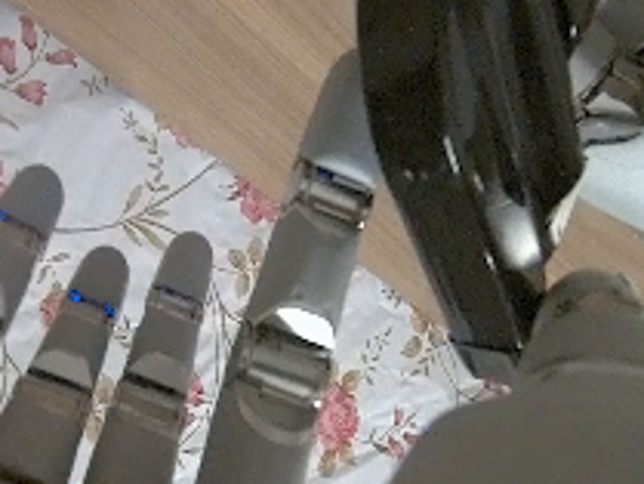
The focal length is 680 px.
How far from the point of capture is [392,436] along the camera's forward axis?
2.229 feet

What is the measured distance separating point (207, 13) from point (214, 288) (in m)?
0.23

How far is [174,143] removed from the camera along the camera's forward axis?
59.3 centimetres

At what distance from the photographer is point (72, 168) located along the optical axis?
54.3 cm

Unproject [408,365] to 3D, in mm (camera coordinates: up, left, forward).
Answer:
(-115, -80, 696)

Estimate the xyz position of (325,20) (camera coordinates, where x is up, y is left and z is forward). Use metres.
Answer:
(0.112, 0.003, 0.418)

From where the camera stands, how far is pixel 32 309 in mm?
519

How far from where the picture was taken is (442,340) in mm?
717

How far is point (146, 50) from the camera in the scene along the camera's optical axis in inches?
19.88

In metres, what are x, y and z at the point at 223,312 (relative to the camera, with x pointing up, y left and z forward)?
(-0.059, 0.089, 0.605)

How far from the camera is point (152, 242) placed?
1.890ft

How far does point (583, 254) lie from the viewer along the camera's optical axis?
521 millimetres

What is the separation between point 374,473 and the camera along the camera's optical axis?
0.67 m
